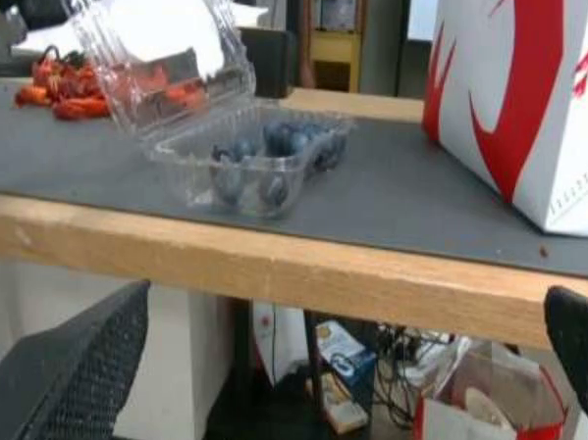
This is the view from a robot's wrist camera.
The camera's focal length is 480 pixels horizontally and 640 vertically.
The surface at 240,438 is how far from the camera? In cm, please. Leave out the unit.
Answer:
122.6
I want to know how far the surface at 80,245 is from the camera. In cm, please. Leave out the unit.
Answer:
29.1
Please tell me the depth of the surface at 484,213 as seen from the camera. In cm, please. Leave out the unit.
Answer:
34.6
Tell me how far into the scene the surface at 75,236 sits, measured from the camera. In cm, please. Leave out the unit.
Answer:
29.1
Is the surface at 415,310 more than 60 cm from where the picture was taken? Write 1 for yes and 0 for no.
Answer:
0
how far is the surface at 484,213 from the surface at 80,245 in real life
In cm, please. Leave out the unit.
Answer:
27.5
